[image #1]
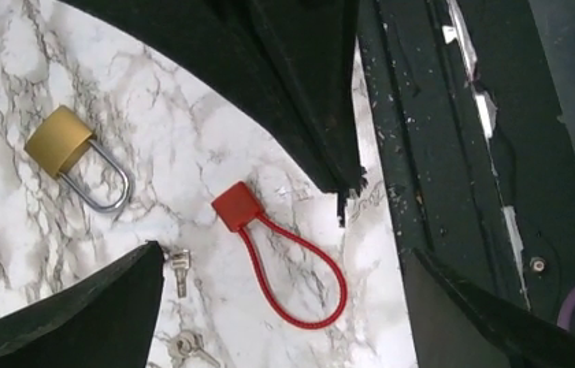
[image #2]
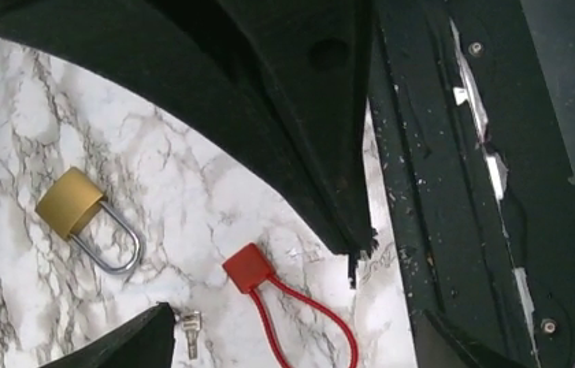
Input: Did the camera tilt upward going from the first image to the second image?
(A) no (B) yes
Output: (B) yes
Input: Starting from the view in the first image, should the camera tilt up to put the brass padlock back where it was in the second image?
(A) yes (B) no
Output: (A) yes
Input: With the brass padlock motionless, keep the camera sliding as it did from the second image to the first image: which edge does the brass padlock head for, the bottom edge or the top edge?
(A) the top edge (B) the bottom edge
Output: (A) the top edge
